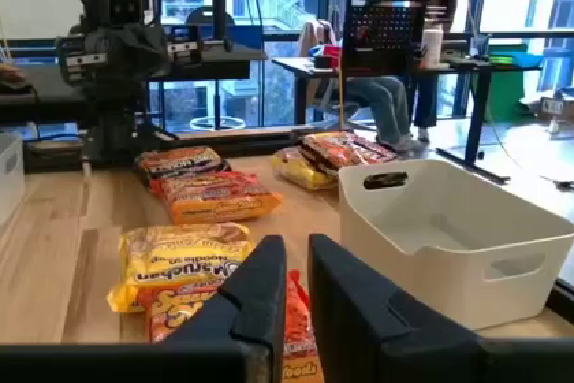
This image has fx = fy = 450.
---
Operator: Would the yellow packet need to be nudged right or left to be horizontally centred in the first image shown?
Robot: right
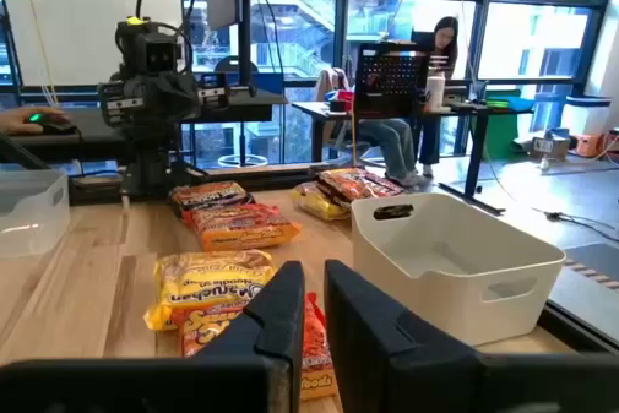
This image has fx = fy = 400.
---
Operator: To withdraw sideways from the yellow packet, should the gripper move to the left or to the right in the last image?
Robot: right
